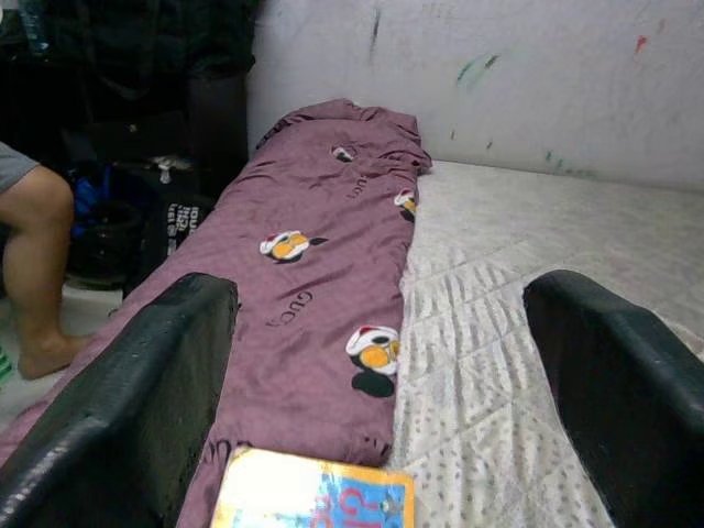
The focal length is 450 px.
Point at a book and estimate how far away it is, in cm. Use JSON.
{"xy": [314, 495], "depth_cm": 42.5}
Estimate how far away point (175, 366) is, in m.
0.07
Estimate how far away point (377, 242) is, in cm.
87.3
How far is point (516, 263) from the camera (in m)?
0.90
